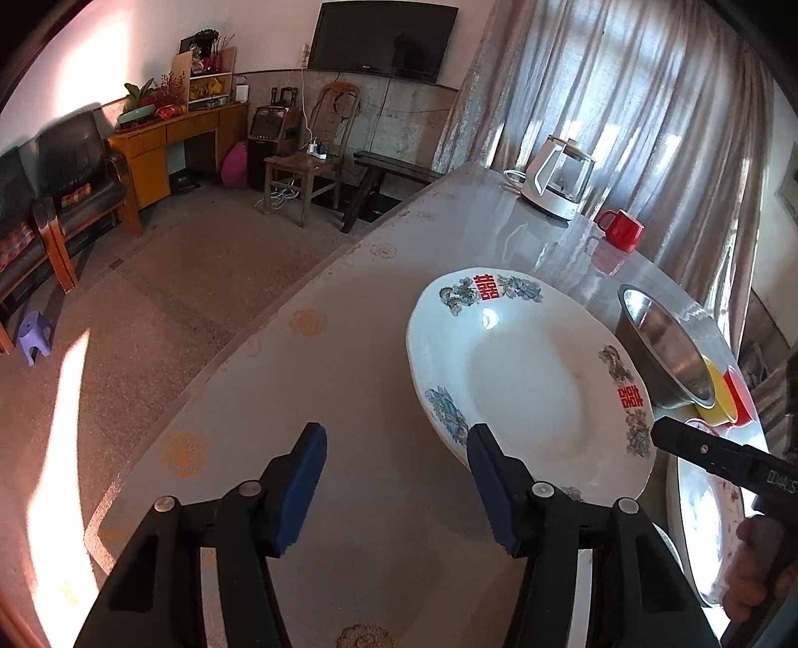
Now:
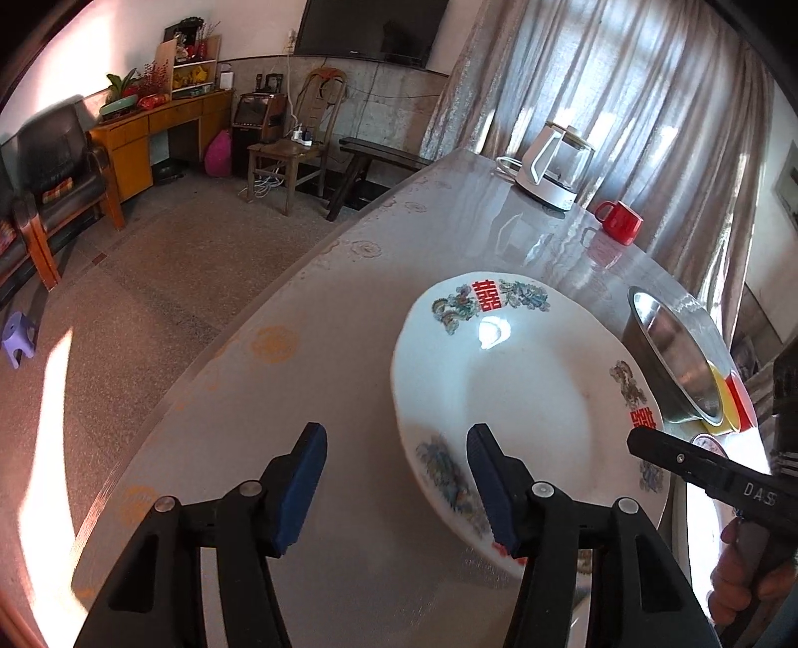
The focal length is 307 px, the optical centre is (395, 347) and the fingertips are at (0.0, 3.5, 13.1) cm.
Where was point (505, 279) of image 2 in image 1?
[503, 275]
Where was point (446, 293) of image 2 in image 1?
[451, 283]
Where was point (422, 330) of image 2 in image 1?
[431, 308]
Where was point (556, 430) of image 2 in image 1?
[548, 402]
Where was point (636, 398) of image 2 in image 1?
[623, 377]
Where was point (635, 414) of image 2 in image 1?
[622, 391]
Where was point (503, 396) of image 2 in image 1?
[501, 370]
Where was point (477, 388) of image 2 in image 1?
[478, 362]
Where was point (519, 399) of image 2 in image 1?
[515, 373]
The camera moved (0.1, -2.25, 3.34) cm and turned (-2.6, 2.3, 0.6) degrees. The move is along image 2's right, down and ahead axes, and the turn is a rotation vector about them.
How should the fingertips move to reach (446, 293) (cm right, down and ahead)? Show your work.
Match in image 1: (451, 283)
Lens distortion: small
Corrected for the turn = (451, 283) rotated by (2.6, -2.3, -0.6) degrees = (438, 268)
Disparity in y = 268 - 293 = -25 px
Pixels from centre = 268 - 347 = -79 px
Depth = (focal length * move down - pixels from centre * move ahead) / disparity = (307 * (-2.25) - (-79) * 3.34) / (-25) = (-690.75 - (-263.86)) / (-25) = -426.89 / (-25) = 17.1 cm
Right of the camera = (x - centre x) * depth / focal length = (446 - 395) * 17.1 / 307 = 2.8 cm
Down from the camera = (y - centre y) * depth / focal length = (293 - 347) * 17.1 / 307 = -3.0 cm
Offset = (right, down, depth) - fingertips = (2.8, -3.0, 17.1) - (0.0, 3.5, 13.1) = (2.8, -6.5, 4.0) cm
Would closing now pinch that exact spot? no
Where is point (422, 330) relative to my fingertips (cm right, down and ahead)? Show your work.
Match in image 1: (431, 308)
Lens distortion: small
Corrected for the turn = (431, 308) rotated by (2.6, -2.3, -0.6) degrees = (418, 294)
Disparity in y = 294 - 330 = -36 px
Pixels from centre = 294 - 347 = -53 px
Depth = (focal length * move down - pixels from centre * move ahead) / disparity = (307 * (-2.25) - (-53) * 3.34) / (-36) = (-690.75 - (-177.02)) / (-36) = -513.73 / (-36) = 14.3 cm
Right of the camera = (x - centre x) * depth / focal length = (422 - 395) * 14.3 / 307 = 1.3 cm
Down from the camera = (y - centre y) * depth / focal length = (330 - 347) * 14.3 / 307 = -0.8 cm
Offset = (right, down, depth) - fingertips = (1.3, -0.8, 14.3) - (0.0, 3.5, 13.1) = (1.3, -4.3, 1.2) cm
Would closing now pinch that exact spot? no
